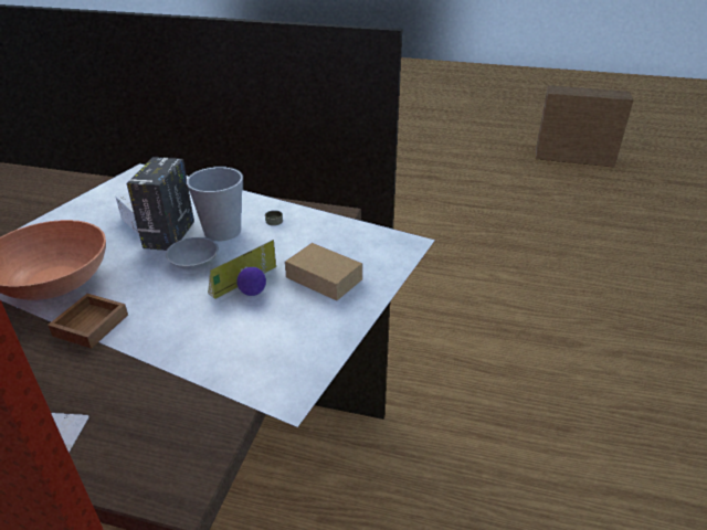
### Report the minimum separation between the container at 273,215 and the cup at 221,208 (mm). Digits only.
43

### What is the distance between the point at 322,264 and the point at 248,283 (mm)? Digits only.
114

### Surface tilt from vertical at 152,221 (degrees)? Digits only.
0

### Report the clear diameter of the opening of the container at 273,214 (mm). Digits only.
29

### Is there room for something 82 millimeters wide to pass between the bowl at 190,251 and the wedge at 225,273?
No.

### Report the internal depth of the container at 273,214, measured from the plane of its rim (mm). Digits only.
11

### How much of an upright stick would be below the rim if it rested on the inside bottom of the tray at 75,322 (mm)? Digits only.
15

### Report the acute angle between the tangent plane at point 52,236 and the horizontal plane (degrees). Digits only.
61

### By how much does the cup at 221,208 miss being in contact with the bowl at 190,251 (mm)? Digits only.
22

